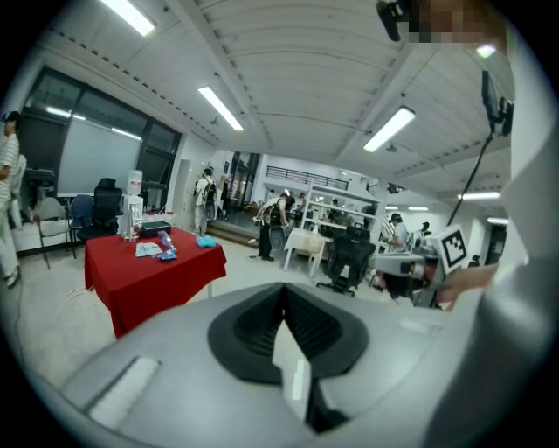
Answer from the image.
### Would you say pixel x=329, y=232 sits under 20 feet away from the camera? Reply YES or NO.
YES.

### Need to know if pixel x=307, y=157 is further from the camera than pixel x=250, y=112. Reply YES or NO.
YES.

### How far back is pixel x=282, y=227 relative to pixel x=262, y=279, as seen by the camera (feet)?
1.9

